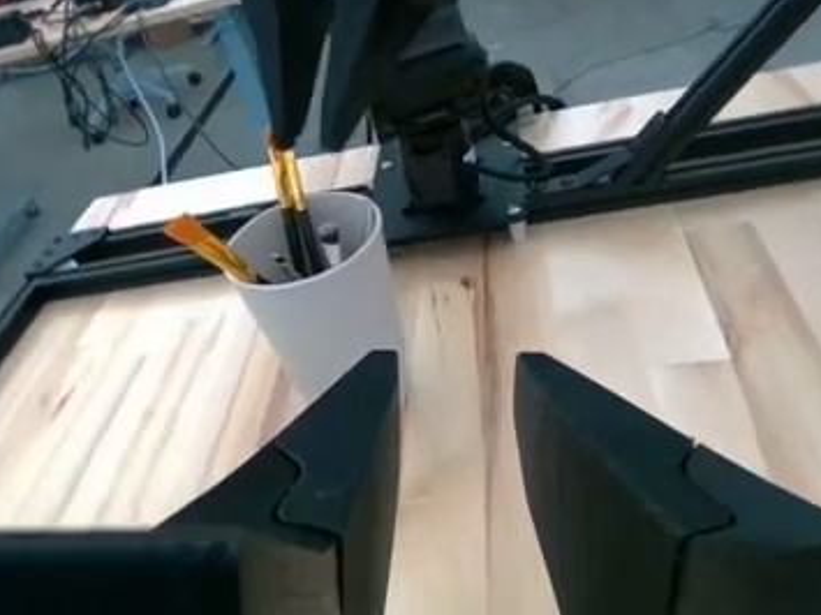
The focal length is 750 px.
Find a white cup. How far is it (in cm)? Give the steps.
Position in the image: (327, 315)
Endpoints: (253, 315), (390, 272)
Span in the image = √((390 − 253)² + (315 − 272)²) = 144 px
Physical span ≈ 7.3 cm
Depth = focal length × physical span / span in the image = 750 × 7.3 / 144 = 38.0 cm
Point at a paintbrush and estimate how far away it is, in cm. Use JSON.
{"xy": [188, 232], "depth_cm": 34.3}
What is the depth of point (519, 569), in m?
0.342
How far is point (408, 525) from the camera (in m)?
0.377
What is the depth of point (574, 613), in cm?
8.2
